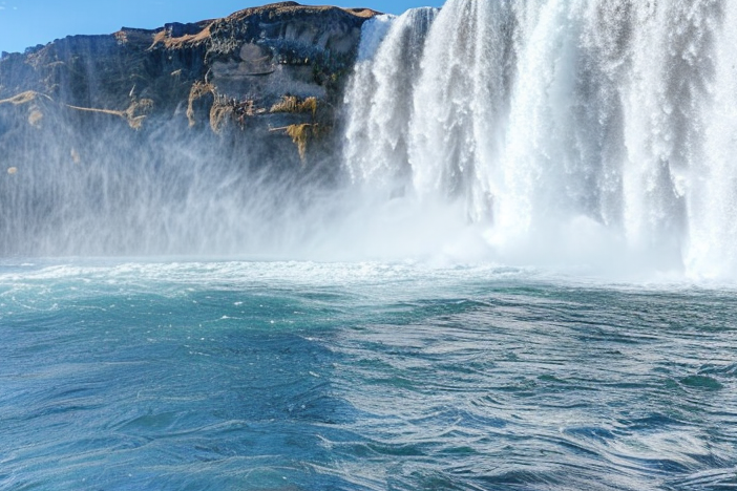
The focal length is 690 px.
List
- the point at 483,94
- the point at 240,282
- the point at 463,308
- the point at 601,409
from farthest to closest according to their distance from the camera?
the point at 483,94, the point at 240,282, the point at 463,308, the point at 601,409

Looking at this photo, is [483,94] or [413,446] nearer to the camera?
[413,446]

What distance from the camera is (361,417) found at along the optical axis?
7712 mm

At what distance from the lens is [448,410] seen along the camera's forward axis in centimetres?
789

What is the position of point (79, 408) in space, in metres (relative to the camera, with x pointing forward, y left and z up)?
(7.94, 3.35, -1.86)

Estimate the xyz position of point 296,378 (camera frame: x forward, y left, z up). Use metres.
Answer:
(9.45, 0.99, -1.76)

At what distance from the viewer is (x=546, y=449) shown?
22.0ft

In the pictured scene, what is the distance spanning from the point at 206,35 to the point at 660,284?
3098 centimetres

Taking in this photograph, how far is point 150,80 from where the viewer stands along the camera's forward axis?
41468 mm

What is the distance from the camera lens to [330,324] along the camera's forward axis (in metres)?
13.8

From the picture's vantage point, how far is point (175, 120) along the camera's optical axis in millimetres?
39956

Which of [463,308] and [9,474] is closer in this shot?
[9,474]

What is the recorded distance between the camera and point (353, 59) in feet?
116

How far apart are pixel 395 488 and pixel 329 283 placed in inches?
609

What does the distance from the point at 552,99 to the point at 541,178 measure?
9.93 ft

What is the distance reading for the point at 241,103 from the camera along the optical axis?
37823mm

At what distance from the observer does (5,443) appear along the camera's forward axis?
22.1 ft

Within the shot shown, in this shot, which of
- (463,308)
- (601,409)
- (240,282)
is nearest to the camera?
(601,409)

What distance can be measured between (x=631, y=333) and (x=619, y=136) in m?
14.4

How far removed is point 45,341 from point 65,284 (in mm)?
10631

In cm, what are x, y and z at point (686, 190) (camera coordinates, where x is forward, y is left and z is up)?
(2293, -1011, 186)

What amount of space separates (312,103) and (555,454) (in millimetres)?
31222
